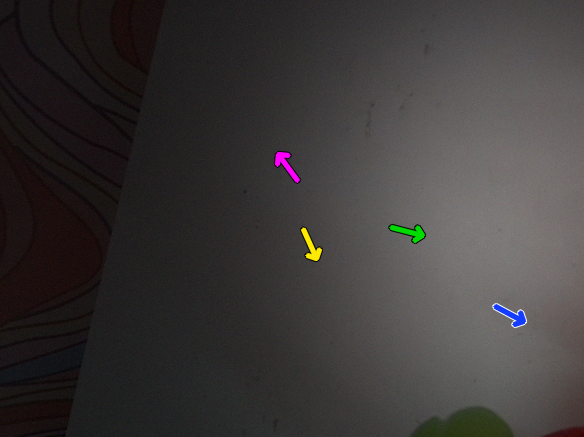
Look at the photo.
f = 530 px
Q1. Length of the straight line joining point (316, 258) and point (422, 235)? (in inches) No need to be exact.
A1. Around 3 inches.

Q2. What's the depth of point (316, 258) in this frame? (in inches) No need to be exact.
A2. Around 14 inches.

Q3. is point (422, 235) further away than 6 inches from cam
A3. Yes.

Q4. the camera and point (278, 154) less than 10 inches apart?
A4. No.

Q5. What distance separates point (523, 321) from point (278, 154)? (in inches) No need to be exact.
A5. Around 8 inches.

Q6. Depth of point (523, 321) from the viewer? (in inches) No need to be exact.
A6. Around 10 inches.

